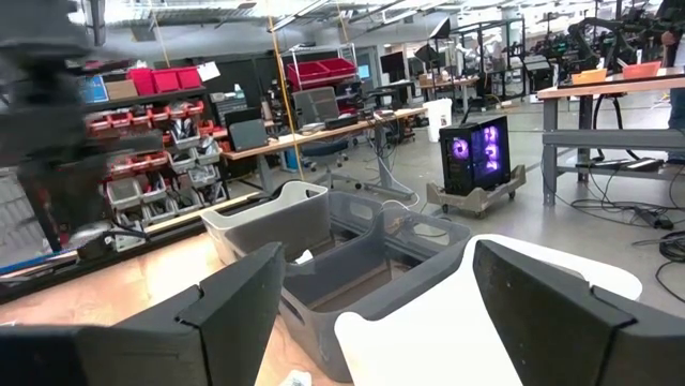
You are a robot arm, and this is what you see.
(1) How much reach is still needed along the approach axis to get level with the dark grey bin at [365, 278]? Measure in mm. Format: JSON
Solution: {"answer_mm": 306}
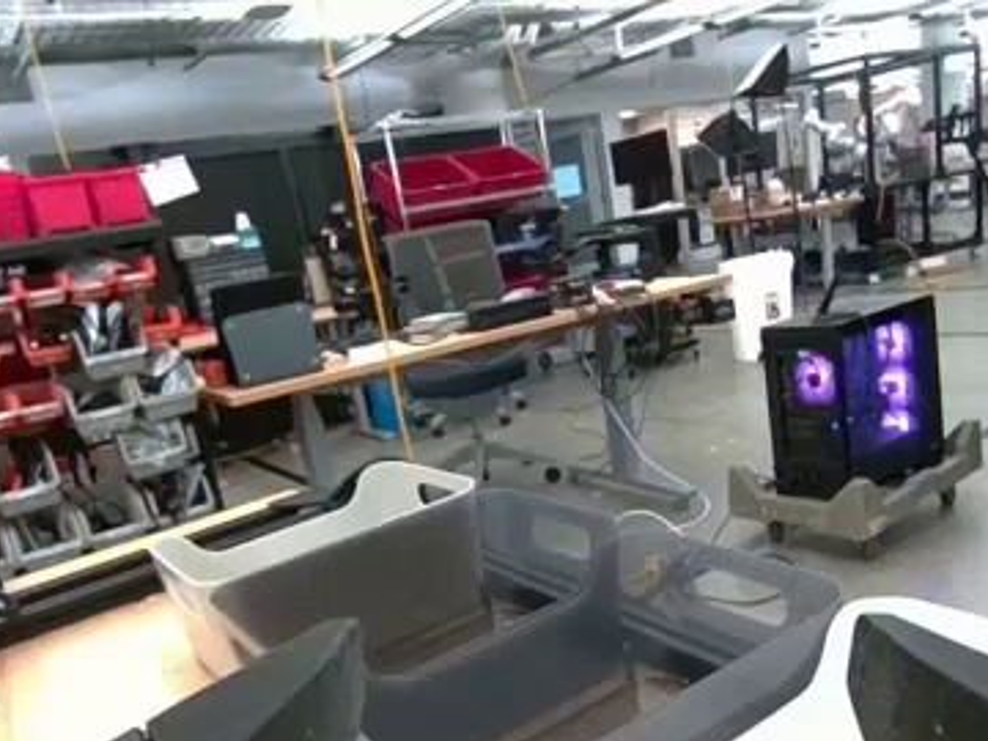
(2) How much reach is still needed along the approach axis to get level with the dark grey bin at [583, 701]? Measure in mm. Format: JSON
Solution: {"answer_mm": 311}
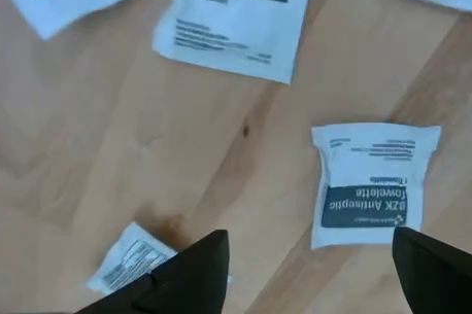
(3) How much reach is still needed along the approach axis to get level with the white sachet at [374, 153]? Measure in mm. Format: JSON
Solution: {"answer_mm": 29}
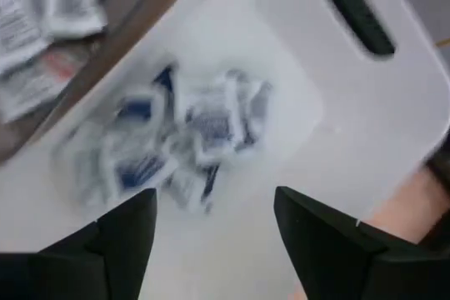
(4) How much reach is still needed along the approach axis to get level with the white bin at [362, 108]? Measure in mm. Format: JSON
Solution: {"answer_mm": 104}
